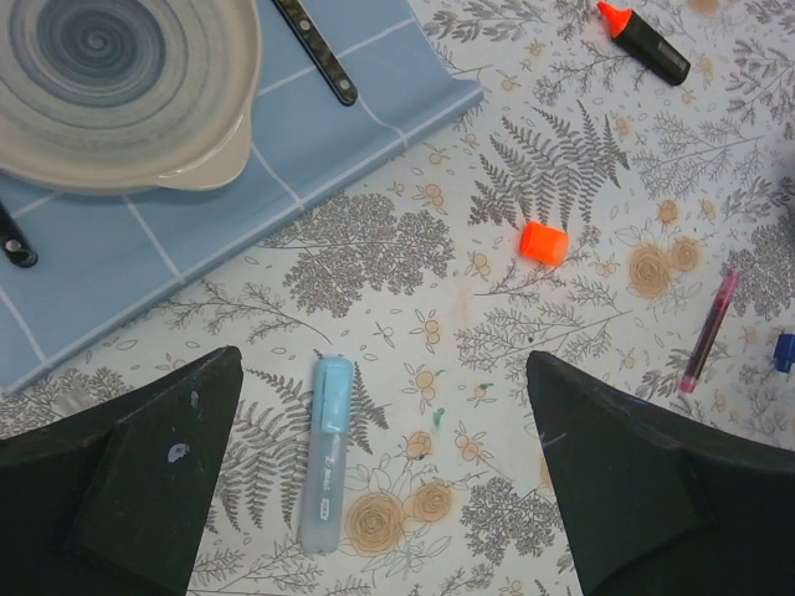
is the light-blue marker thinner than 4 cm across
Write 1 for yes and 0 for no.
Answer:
1
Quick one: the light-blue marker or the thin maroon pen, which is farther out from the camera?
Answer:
The thin maroon pen.
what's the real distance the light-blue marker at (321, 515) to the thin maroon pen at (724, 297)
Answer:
37.0 cm.
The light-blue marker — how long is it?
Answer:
11.7 cm.
